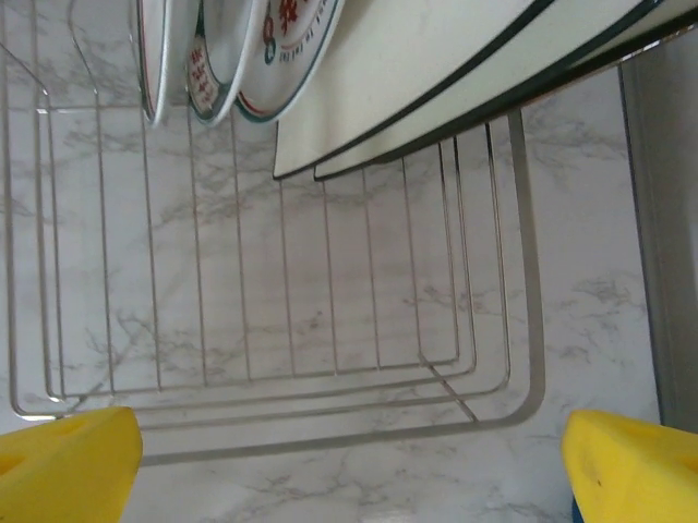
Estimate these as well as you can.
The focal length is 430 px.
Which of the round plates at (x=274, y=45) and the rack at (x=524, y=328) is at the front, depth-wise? the round plates
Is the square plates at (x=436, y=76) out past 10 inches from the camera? nope
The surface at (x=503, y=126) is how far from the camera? roughly 13.6 inches
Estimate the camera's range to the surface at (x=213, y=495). roughly 12.2 inches
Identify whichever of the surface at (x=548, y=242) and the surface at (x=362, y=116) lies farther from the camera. the surface at (x=548, y=242)
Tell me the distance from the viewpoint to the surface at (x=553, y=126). roughly 13.8 inches
